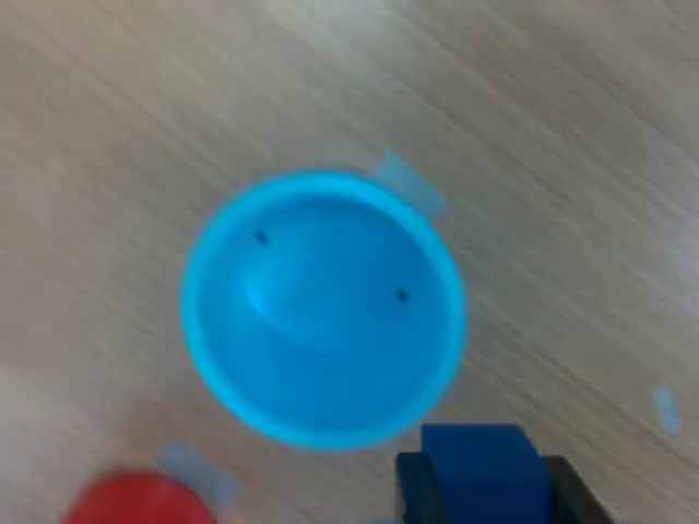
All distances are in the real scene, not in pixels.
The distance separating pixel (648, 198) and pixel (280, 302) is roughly 16.8 cm.
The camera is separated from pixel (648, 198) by 29.1 cm.
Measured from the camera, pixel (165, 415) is 32.9 cm away.
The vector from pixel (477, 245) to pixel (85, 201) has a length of 17.7 cm.
